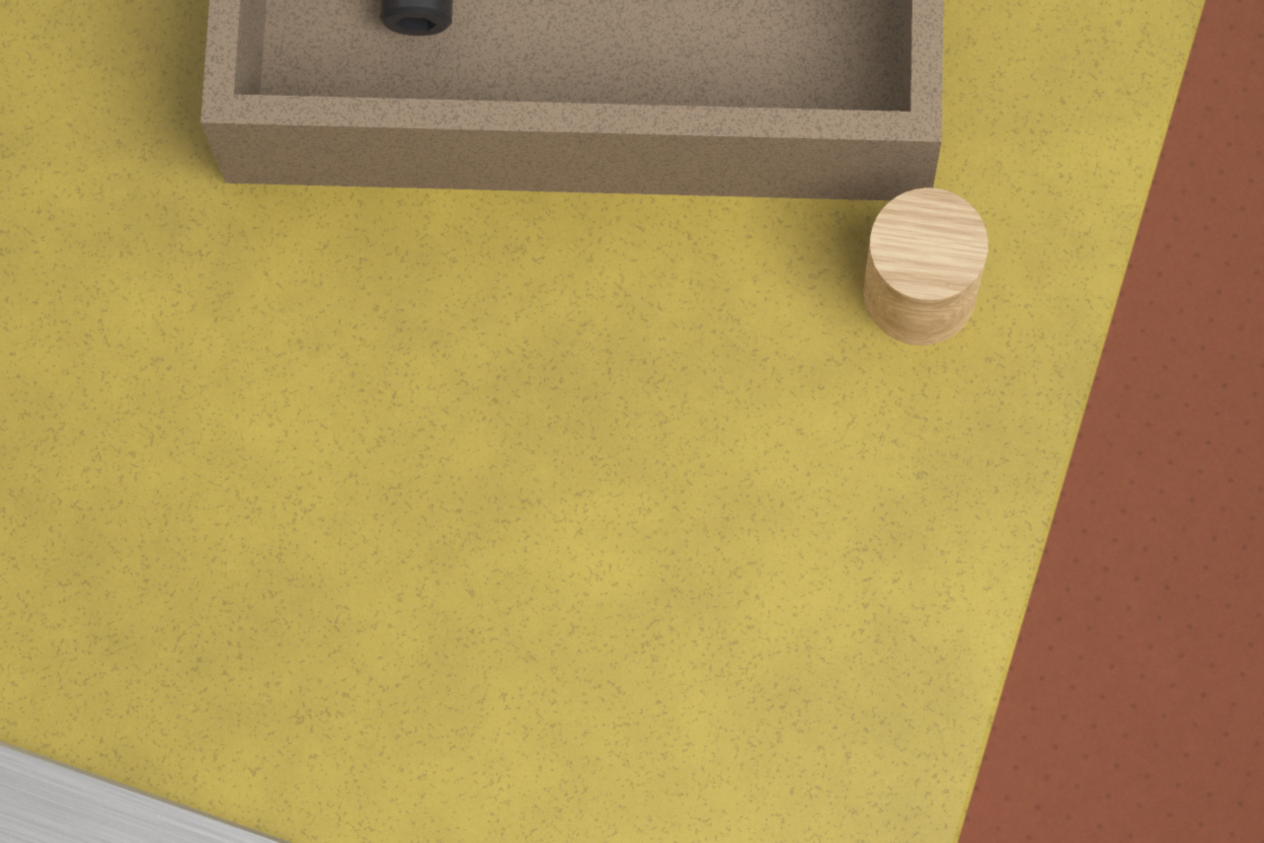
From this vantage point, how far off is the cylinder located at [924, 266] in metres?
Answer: 1.41 m
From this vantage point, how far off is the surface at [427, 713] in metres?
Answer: 1.43 m
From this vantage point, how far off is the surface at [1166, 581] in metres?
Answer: 2.39 m
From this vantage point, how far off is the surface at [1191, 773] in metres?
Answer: 2.36 m
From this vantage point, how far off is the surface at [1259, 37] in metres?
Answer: 2.50 m
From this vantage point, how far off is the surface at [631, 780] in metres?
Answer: 1.42 m
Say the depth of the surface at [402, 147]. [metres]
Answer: 1.44 m
